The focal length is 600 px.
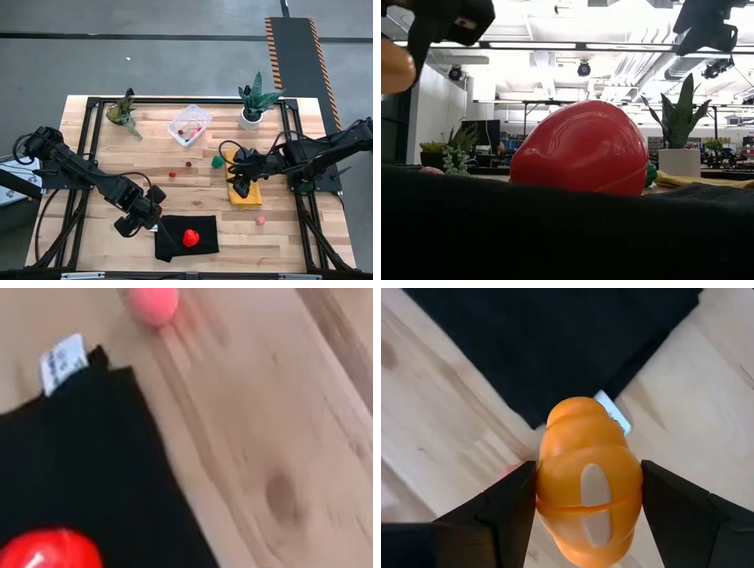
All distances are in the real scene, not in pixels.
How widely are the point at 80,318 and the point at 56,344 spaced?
0.081 ft

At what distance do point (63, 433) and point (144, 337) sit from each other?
80mm

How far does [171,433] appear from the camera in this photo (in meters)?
0.38

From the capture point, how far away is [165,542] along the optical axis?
34.7 centimetres

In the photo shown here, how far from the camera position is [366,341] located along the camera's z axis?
330 millimetres

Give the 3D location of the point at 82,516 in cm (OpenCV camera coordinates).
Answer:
(-5.9, 5.3, 37.5)

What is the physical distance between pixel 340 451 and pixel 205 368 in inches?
4.20

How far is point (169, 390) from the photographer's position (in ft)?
1.28

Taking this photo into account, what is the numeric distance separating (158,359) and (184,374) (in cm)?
2.4

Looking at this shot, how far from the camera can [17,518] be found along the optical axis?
0.39 m

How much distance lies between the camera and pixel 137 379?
1.331 feet

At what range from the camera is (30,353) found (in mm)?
465

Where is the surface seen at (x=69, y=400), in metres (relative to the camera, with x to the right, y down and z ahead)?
(-0.071, -0.016, 0.415)

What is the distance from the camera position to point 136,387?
0.40 m

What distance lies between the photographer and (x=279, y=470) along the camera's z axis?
332 mm

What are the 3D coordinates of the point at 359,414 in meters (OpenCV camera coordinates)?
(0.093, -0.008, 0.318)

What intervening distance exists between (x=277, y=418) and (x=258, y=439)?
16 millimetres
